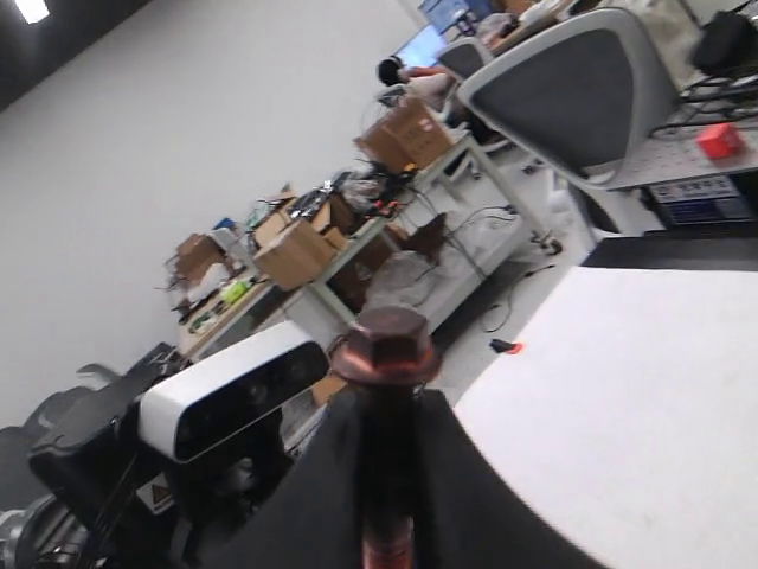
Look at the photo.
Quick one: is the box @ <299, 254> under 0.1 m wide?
nope
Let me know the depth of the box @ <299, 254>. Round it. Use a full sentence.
Along the camera's viewing axis, the box @ <299, 254> is 2.1 m out.
